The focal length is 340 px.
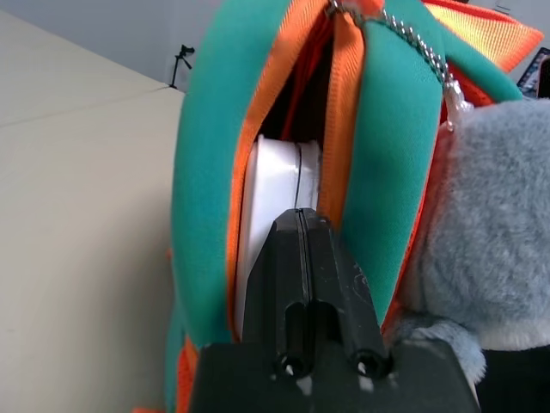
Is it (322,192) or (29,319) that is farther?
(29,319)

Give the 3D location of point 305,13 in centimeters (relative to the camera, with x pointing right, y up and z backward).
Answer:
(0.9, 6.5, -11.2)

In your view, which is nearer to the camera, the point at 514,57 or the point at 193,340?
the point at 193,340

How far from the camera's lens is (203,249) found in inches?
4.45

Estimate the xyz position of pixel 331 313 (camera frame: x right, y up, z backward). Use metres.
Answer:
(0.012, -0.022, -0.073)

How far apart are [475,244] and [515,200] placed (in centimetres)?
1.6

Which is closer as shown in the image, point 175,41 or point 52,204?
point 52,204

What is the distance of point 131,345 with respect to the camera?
0.231 m

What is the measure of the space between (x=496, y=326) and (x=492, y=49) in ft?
0.413

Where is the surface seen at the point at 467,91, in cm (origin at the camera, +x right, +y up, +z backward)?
(7.4, 4.6, -13.1)

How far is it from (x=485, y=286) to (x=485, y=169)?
0.114 ft

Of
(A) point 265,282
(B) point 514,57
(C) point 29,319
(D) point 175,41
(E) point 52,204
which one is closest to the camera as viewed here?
(A) point 265,282

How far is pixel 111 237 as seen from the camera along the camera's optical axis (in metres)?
0.304

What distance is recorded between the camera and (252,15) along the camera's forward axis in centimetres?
11.2

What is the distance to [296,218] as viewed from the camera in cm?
10.6

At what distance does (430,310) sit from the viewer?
10.8 centimetres

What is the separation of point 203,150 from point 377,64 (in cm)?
6.1

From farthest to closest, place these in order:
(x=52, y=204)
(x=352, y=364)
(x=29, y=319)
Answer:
(x=52, y=204)
(x=29, y=319)
(x=352, y=364)

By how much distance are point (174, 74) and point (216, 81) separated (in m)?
2.606

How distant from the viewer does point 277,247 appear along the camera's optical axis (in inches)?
3.63

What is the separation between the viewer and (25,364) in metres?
0.198

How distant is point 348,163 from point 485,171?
0.040 meters

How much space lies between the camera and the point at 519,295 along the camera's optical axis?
9.4 cm
